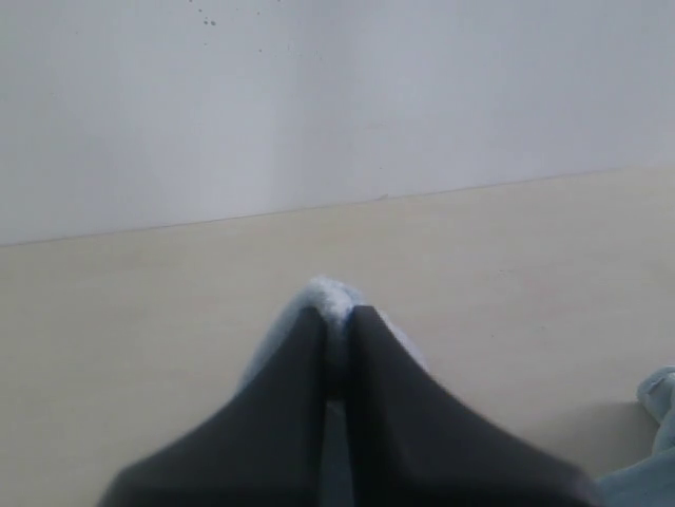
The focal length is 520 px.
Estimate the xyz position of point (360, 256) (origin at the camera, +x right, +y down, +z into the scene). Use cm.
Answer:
(3.9, 4.1, 81.1)

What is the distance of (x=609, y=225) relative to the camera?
2.980 feet

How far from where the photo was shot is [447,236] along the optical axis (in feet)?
2.829

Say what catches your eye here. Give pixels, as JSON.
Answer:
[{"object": "towel", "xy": [329, 297]}]

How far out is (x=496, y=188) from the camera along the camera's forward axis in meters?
1.005

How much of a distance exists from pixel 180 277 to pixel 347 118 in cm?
35.5

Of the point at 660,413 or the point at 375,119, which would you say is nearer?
the point at 660,413

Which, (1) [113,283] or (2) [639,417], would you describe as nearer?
(2) [639,417]

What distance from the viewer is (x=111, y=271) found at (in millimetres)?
756

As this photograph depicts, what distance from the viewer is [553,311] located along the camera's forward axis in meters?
0.723

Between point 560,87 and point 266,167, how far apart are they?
527 mm

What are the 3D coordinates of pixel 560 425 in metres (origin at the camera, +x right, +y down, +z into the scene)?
(0.248, 0.215, 0.578)

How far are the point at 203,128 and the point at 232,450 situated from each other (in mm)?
754

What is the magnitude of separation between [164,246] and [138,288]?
0.099 metres

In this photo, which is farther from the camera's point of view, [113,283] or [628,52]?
[628,52]

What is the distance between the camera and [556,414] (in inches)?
23.19

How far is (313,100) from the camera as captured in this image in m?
0.798

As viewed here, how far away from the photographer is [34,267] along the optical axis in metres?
0.754
